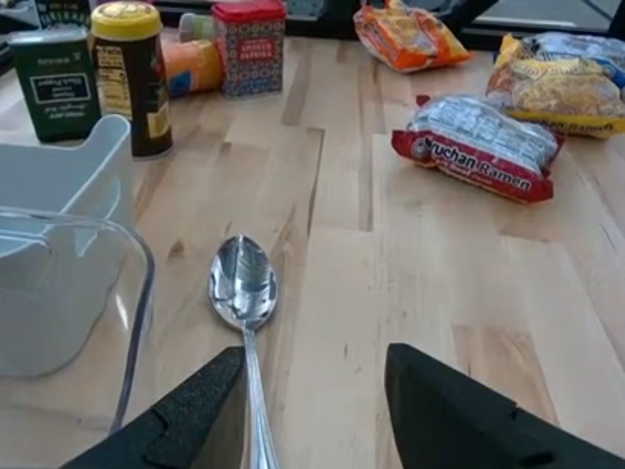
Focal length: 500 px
What's the distance to the packet near column 462, row 139 from the camera position? A rough figure will do.
Approx. 37 centimetres
Give an estimate of the overall length of the packet near column 462, row 139. A rough figure will do.
Approx. 11 centimetres
